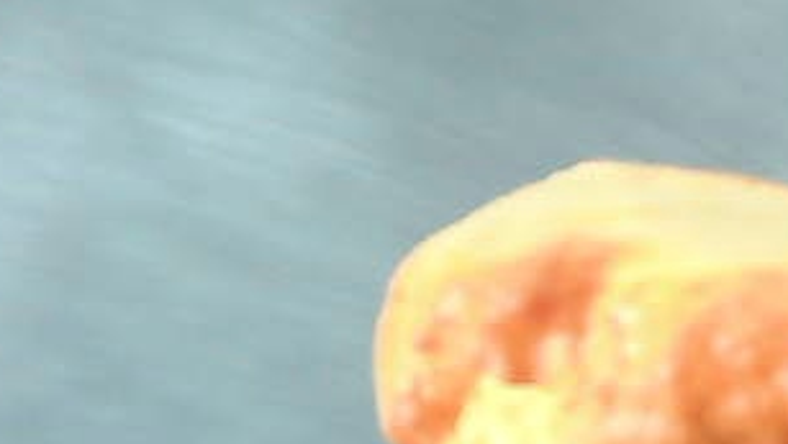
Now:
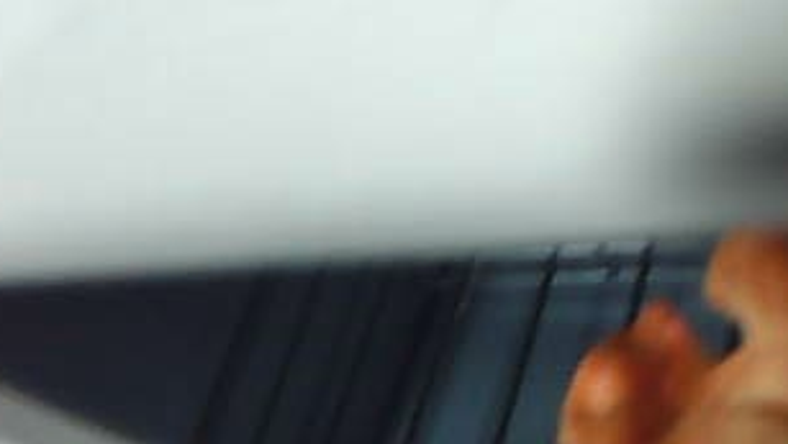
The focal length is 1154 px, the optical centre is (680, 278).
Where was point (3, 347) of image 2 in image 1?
out of view
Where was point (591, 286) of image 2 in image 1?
out of view
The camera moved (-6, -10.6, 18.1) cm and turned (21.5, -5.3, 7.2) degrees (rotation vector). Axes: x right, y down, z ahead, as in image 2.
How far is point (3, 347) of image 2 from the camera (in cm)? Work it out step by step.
Match in image 1: out of view, so can't triangulate
Depth by eye ≈ 23.4 cm
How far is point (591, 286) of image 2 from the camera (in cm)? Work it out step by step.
Match in image 1: out of view, so can't triangulate
Depth by eye ≈ 31.1 cm
